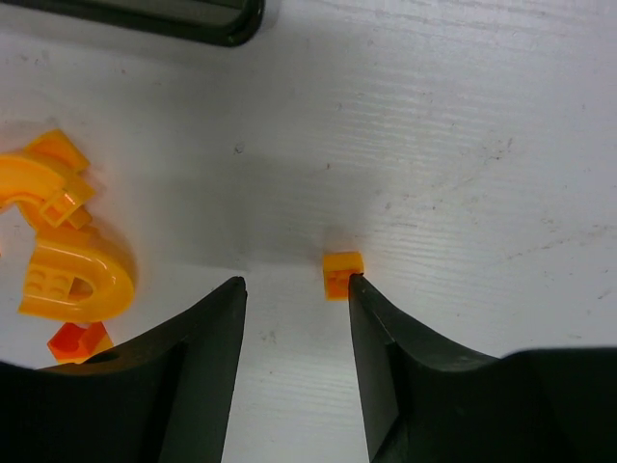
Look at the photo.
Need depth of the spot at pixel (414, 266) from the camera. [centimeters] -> 16.0
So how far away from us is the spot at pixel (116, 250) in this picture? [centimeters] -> 15.4
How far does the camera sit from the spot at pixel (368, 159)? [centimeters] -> 13.9
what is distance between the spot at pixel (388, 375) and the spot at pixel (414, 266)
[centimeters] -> 9.0
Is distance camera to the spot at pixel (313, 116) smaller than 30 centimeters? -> yes
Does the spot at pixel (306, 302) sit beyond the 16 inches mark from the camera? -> no
